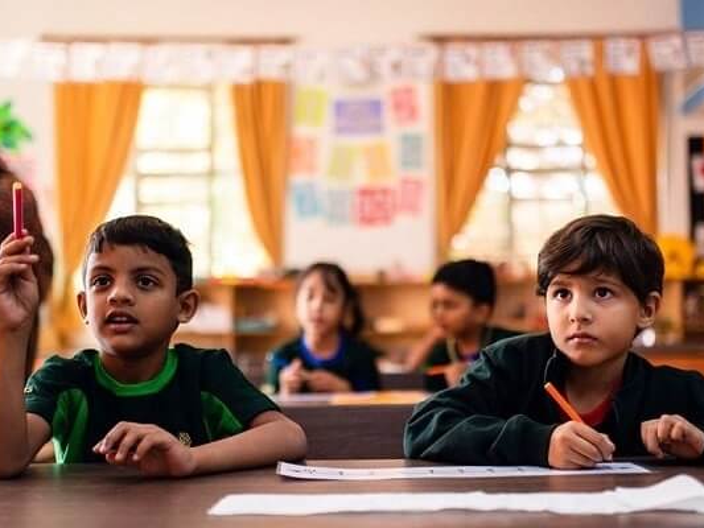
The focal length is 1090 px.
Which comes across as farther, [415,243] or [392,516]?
[415,243]

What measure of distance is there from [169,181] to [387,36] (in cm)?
193

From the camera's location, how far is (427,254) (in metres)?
7.88

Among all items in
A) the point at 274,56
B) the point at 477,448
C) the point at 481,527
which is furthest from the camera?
the point at 274,56

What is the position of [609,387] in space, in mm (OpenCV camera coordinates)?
(387, 186, 1638)

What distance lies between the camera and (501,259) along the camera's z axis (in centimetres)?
798

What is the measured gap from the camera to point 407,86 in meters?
8.03

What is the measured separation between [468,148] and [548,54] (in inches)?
34.0

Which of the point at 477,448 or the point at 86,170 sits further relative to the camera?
the point at 86,170

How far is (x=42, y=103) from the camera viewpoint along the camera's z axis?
8.05m

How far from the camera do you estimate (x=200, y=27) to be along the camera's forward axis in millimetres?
8121

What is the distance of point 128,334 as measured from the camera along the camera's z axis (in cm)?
156

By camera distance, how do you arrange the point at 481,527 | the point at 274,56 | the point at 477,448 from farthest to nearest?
the point at 274,56 → the point at 477,448 → the point at 481,527

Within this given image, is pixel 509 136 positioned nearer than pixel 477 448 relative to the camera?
No

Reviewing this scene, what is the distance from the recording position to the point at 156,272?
1616mm

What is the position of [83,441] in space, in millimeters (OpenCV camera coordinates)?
(-394, 261, 1614)

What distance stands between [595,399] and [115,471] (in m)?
0.71

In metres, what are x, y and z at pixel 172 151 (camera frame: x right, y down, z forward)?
(-1.33, -0.84, 8.12)

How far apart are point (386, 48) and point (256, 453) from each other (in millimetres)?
6145

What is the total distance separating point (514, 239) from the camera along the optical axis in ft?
26.3

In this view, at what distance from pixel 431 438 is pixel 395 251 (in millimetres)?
6430

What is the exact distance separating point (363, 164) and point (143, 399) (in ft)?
21.0

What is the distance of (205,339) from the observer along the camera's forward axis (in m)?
7.85
